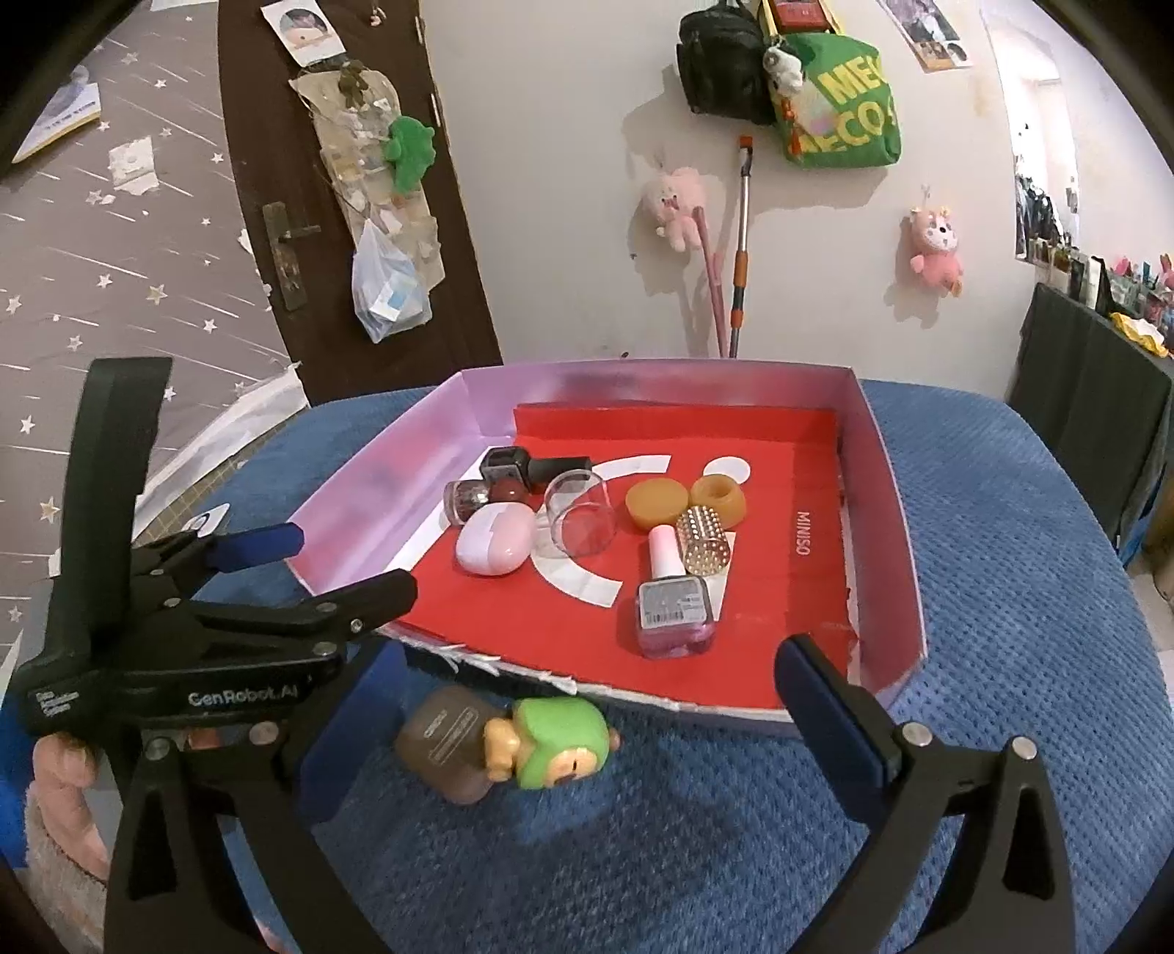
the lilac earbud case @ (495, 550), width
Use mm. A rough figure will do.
47 mm
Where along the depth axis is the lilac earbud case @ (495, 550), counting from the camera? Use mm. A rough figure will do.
251 mm
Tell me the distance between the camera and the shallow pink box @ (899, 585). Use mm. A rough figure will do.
137 mm
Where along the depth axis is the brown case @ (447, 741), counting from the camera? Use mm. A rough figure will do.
167 mm
